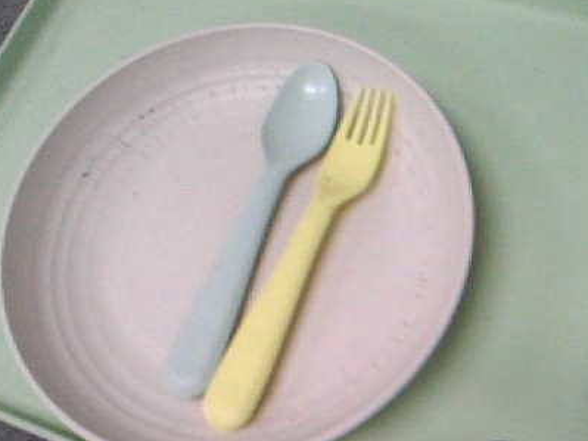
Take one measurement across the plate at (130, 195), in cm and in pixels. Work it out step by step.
Physical size ≈ 19.6 cm
Opposite edges: (0, 247), (470, 247)
Size in the image = 470 − 0 = 470 px
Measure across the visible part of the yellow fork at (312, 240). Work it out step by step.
Physical size ≈ 16.8 cm
Opposite edges: (218, 428), (387, 92)
Size in the image = √((387 − 218)² + (428 − 92)²) = 376 px
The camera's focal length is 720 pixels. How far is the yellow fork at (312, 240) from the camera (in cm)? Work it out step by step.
Depth = focal length × physical size / size in the image = 720 × 16.8 / 376 = 32.2 cm
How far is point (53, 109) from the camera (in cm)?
36.9
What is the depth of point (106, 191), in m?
0.34
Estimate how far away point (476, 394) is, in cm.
28.6
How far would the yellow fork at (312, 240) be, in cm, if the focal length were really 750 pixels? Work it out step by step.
Depth = focal length × physical size / size in the image = 750 × 16.8 / 376 = 33.5 cm
